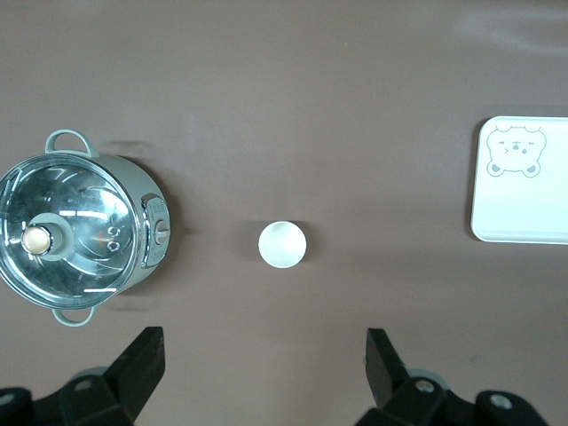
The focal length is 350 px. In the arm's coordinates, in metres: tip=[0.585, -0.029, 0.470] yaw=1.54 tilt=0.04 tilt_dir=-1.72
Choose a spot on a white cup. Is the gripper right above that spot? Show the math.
White cup: at (282, 240)
Spot straight below the gripper: (290, 234)
Offset right in the picture ≈ -0.014 m
Offset up in the picture ≈ -0.008 m
Picture right, in the arm's axes = (cos(yaw), sin(yaw)) = (cos(1.54), sin(1.54)) = (0.031, 1.000)
Picture up, in the arm's axes = (-sin(yaw), cos(yaw)) = (-1.000, 0.031)
Move = offset right × picture right + offset up × picture up = -0.014 × (0.031, 1.000) + (-0.008) × (-1.000, 0.031) = (0.008, -0.014) m
Goal = tip + move = (0.585, -0.029) + (0.008, -0.014) = (0.593, -0.043) m
Length of the move = √(0.008² + (-0.014)²) = 0.016 m
Lined up (within 0.02 m)? 0.016 < 0.02, so yes
